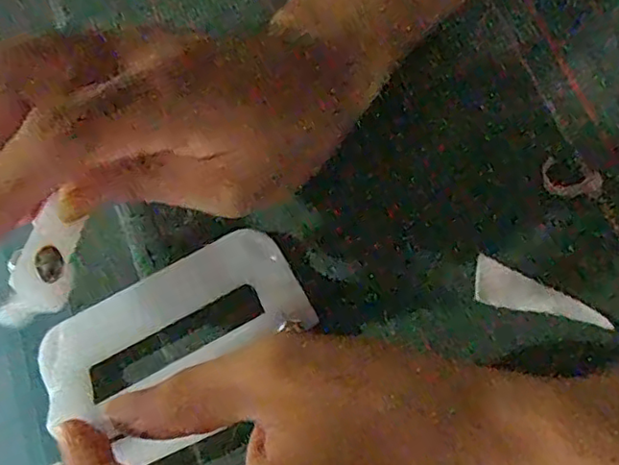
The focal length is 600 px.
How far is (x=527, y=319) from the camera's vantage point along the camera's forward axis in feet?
0.896

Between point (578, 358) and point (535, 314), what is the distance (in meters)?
0.026

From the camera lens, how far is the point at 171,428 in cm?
21.1

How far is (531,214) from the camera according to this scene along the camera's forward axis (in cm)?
28.8

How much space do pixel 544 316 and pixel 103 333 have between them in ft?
0.664

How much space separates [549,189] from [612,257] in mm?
43

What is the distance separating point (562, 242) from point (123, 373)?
212 mm

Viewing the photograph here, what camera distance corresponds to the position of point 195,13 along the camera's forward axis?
0.543 meters

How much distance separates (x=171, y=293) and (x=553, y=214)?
0.608ft

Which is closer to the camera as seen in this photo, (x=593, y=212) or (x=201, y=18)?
(x=593, y=212)

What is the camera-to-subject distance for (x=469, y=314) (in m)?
0.275

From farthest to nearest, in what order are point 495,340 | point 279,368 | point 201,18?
point 201,18
point 495,340
point 279,368

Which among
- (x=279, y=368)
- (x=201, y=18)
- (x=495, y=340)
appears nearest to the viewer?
(x=279, y=368)

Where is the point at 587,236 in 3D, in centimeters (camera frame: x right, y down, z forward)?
(13.2, 0.2, 28.0)

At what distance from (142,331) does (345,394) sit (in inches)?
4.69

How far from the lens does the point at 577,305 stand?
0.274 meters

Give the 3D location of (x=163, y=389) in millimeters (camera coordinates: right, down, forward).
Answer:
(-52, 56, 217)

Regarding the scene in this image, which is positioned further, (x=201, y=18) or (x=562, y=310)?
(x=201, y=18)

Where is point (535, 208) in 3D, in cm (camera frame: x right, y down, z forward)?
(11.0, -1.2, 28.8)

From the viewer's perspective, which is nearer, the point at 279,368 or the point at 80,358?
the point at 279,368

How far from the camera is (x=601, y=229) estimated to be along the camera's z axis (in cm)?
28.0

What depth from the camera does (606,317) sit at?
269 mm

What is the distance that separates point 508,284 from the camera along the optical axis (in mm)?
277
